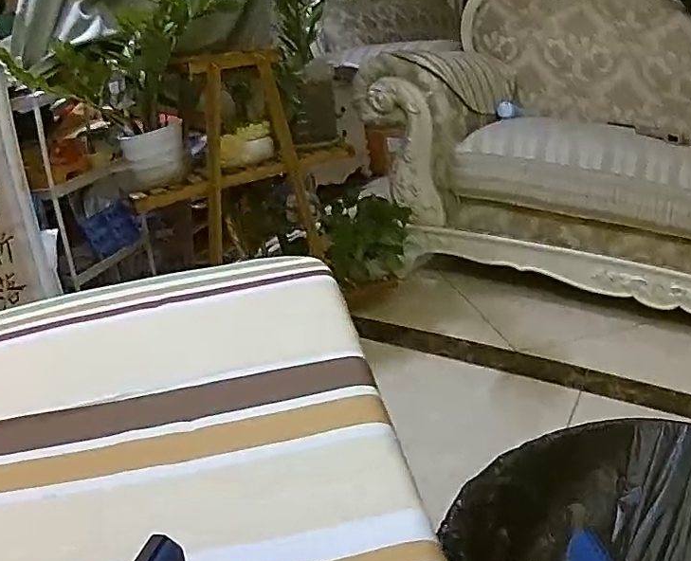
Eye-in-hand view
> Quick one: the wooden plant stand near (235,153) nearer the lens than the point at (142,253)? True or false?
true
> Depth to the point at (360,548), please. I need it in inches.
8.1 inches
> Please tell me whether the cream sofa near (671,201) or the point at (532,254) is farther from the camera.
the point at (532,254)
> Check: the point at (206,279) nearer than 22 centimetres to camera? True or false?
false
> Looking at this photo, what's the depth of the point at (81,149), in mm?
1388 millimetres
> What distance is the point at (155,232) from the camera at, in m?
1.600 metres
